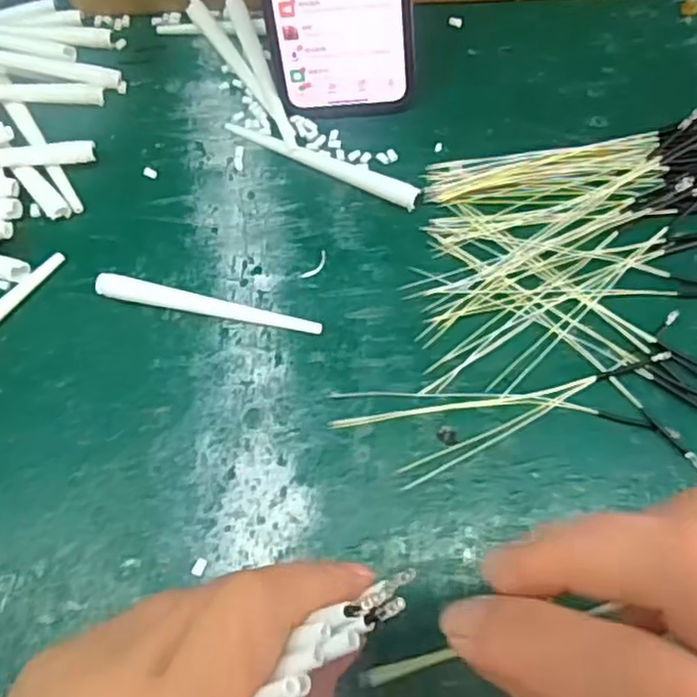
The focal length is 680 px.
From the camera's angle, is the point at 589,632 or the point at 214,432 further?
the point at 214,432

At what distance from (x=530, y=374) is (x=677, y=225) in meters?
0.107

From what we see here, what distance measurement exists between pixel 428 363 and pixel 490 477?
5.7 centimetres

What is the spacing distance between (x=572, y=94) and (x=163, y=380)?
10.44 inches

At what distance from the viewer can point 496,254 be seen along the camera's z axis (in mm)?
330

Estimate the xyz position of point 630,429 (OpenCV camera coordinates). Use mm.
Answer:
(123, 35, 297)

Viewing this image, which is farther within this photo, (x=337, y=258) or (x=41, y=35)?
(x=41, y=35)

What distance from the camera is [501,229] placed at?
1.092ft

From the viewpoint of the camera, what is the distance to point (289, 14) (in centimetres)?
32.8

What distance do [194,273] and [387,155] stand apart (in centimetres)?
12.0

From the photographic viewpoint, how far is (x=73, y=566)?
30.1 cm

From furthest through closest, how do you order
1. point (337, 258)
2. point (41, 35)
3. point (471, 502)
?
point (41, 35) → point (337, 258) → point (471, 502)

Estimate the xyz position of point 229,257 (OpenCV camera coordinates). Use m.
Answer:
(-0.061, -0.048, 0.347)

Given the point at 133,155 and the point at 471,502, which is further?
the point at 133,155

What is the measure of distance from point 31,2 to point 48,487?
302 mm

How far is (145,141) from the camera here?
14.83 inches

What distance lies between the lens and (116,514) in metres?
0.307

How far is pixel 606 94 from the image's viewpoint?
1.167 feet

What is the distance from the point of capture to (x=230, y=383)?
0.324 meters

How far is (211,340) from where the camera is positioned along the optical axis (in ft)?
1.091

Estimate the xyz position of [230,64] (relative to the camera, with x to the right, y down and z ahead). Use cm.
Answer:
(-6.9, -16.6, 38.2)

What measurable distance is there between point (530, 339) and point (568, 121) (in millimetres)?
131

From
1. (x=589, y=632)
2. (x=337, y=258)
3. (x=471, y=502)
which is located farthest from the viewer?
(x=337, y=258)
